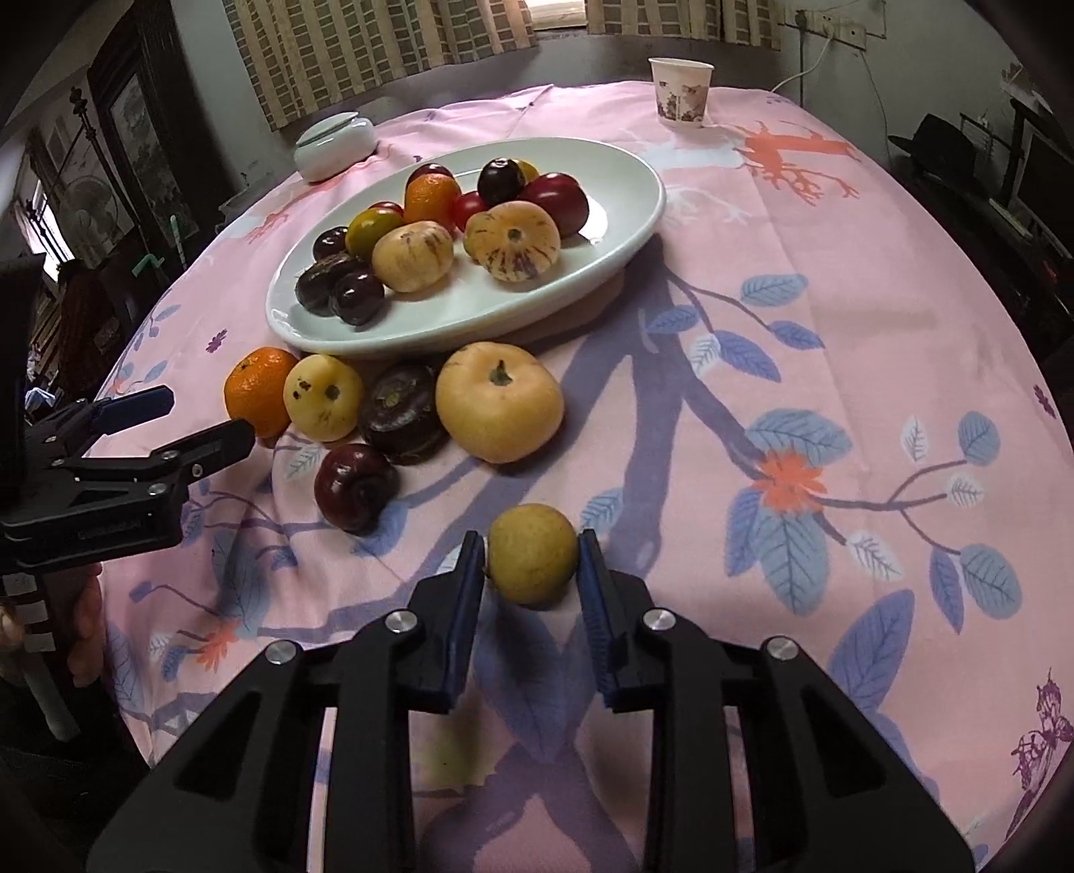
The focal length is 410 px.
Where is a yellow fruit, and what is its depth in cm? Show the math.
Position in the image: (531, 540)
Endpoints: (533, 504), (533, 605)
Size in pixels = 605 − 504 = 101 px
True size ≈ 2.9 cm
Distance from the camera = focal length × true size ÷ size in pixels = 410 × 2.9 ÷ 101 = 11.8 cm
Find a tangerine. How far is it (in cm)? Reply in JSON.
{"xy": [430, 198], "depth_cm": 21.8}
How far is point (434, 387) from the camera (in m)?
0.155
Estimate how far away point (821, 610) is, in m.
0.096
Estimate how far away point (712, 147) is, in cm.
28.7
